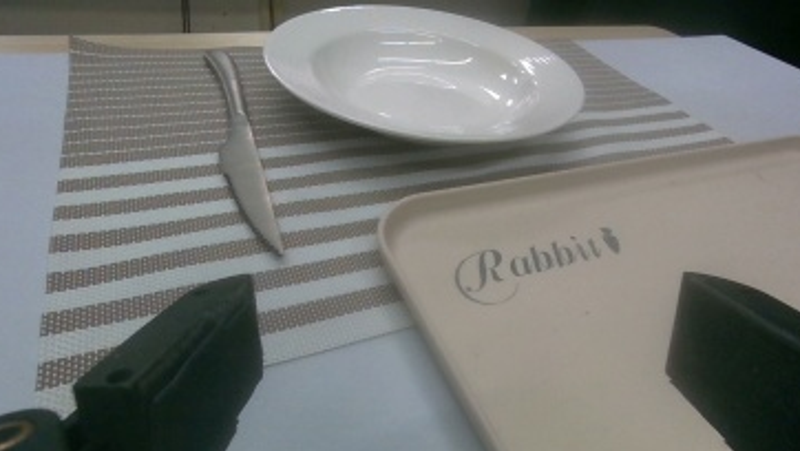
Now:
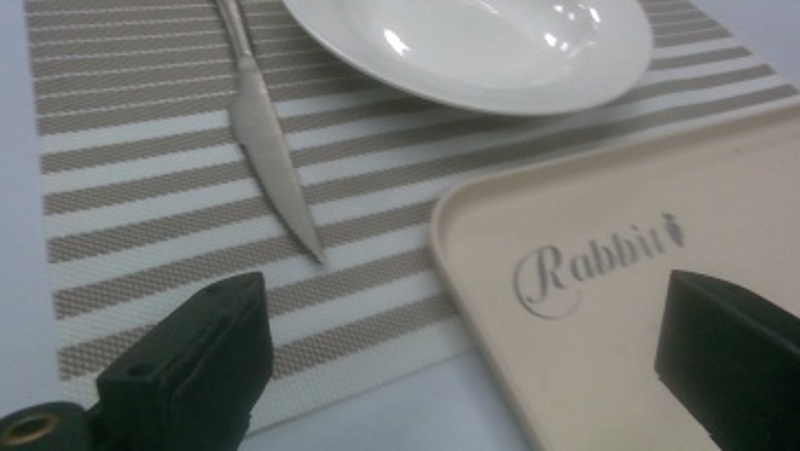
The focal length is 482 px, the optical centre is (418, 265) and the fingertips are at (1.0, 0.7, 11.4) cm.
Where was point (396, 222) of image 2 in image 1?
[353, 231]
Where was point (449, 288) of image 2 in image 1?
[395, 280]
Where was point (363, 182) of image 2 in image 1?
[327, 202]
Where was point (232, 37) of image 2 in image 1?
[230, 103]
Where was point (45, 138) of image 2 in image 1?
[64, 169]
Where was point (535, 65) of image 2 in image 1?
[486, 117]
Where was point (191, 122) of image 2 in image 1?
[187, 160]
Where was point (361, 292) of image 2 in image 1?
[315, 281]
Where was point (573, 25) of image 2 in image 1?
[517, 87]
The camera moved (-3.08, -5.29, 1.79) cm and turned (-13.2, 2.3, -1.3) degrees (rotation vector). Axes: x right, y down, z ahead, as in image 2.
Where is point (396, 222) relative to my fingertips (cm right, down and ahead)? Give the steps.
Same point in image 1: (353, 231)
Lens distortion: small
Without the rotation = (353, 231) rotated by (13.2, -2.3, 1.3) degrees = (332, 113)
Disparity in y = 113 - 222 = -109 px
Pixels from centre = 113 - 265 = -152 px
Depth = (focal length * move down - pixels from centre * move ahead) / disparity = (482 * (-5.29) - (-152) * 1.79) / (-109) = (-2549.78 - (-272.08)) / (-109) = -2277.7 / (-109) = 20.9 cm
Right of the camera = (x - centre x) * depth / focal length = (396 - 418) * 20.9 / 482 = -1.0 cm
Down from the camera = (y - centre y) * depth / focal length = (222 - 265) * 20.9 / 482 = -1.9 cm
From the fingertips = (right, down, depth) - fingertips = (-1.0, -1.9, 20.9) - (1.0, 0.7, 11.4) = (-2.0, -2.6, 9.5) cm
Between the fingers? no
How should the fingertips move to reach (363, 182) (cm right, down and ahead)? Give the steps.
Same point in image 1: (327, 202)
Lens distortion: small
Without the rotation = (327, 202) rotated by (13.2, -2.3, 1.3) degrees = (303, 80)
Disparity in y = 80 - 182 = -102 px
Pixels from centre = 80 - 265 = -185 px
Depth = (focal length * move down - pixels from centre * move ahead) / disparity = (482 * (-5.29) - (-185) * 1.79) / (-102) = (-2549.78 - (-331.15)) / (-102) = -2218.63 / (-102) = 21.8 cm
Right of the camera = (x - centre x) * depth / focal length = (363 - 418) * 21.8 / 482 = -2.5 cm
Down from the camera = (y - centre y) * depth / focal length = (182 - 265) * 21.8 / 482 = -3.8 cm
From the fingertips = (right, down, depth) - fingertips = (-2.5, -3.8, 21.8) - (1.0, 0.7, 11.4) = (-3.5, -4.5, 10.4) cm
Between the fingers? no
